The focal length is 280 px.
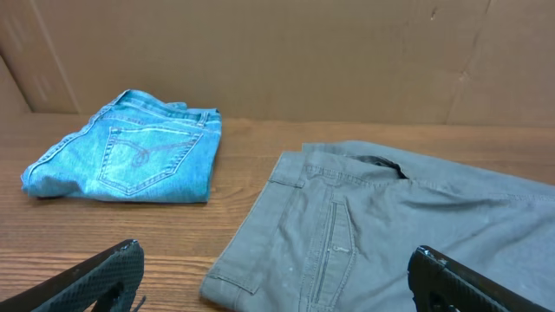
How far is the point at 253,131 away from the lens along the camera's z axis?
22.45 inches

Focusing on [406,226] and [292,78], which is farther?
[292,78]

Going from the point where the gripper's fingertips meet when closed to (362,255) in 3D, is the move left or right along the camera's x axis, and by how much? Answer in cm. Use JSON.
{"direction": "right", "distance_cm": 9.1}

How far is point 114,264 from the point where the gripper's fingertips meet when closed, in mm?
49

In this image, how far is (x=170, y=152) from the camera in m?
0.400

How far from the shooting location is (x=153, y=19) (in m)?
0.514

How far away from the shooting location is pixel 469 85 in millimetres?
583

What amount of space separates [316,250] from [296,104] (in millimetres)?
366

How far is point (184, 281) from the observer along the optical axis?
274mm

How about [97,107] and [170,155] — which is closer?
[170,155]

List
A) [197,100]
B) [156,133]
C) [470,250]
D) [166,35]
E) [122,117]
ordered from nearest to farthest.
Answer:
[470,250] → [156,133] → [122,117] → [166,35] → [197,100]

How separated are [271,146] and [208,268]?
26.9 centimetres

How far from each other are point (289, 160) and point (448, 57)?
1.276 feet

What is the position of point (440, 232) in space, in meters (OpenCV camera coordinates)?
(0.194, 0.092, 0.337)

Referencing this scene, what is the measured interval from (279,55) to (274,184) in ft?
0.905

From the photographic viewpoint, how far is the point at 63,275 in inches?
2.61

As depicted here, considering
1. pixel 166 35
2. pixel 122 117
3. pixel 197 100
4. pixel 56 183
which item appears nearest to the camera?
pixel 56 183

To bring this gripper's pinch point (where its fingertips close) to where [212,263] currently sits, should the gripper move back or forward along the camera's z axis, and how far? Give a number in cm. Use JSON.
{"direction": "forward", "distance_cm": 19.9}

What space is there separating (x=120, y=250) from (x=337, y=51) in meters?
0.542

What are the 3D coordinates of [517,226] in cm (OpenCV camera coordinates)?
(29.9, 8.7, 34.9)

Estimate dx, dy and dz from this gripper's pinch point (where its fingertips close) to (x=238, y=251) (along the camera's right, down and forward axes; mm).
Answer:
(-42, 68, 207)

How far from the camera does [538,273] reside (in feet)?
0.952

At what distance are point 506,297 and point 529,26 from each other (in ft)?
2.234

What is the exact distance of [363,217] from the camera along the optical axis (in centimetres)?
35.8

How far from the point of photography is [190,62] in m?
0.558

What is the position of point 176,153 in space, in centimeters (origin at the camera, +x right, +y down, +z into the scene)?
(-14.6, -0.4, 40.0)

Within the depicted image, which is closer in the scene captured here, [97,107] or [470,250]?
[470,250]
